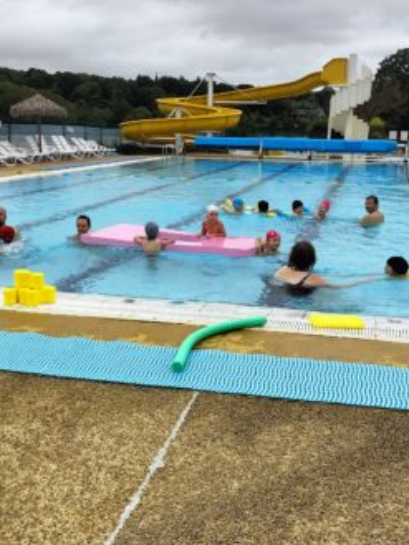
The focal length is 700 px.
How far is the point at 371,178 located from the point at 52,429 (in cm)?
1993

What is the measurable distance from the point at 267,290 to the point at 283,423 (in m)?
4.04

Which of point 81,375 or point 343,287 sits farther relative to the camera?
point 343,287

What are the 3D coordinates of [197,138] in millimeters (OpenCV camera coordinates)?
(-276, -5587, 29369)

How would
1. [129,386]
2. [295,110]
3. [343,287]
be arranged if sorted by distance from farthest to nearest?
[295,110] → [343,287] → [129,386]

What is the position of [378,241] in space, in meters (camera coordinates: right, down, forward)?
(2.77, -0.50, 11.21)

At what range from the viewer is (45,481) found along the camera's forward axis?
9.60 feet

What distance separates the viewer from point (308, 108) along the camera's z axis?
59354mm

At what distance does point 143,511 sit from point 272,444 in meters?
0.77

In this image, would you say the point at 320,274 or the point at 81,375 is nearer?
the point at 81,375

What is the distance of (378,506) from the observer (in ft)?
8.92

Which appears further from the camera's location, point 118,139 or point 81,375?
point 118,139

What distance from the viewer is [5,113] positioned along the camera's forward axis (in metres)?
42.6

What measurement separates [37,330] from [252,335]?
1.49 metres

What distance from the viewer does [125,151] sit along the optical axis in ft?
105

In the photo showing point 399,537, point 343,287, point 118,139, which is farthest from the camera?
point 118,139

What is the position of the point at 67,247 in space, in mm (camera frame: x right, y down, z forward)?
(-1891, -342, 9663)

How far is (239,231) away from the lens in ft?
38.6

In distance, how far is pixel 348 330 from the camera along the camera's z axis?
4909 mm

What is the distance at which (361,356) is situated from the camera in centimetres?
438

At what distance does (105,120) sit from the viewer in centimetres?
4213

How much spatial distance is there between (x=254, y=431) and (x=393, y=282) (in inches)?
195

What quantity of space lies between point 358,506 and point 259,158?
92.5ft
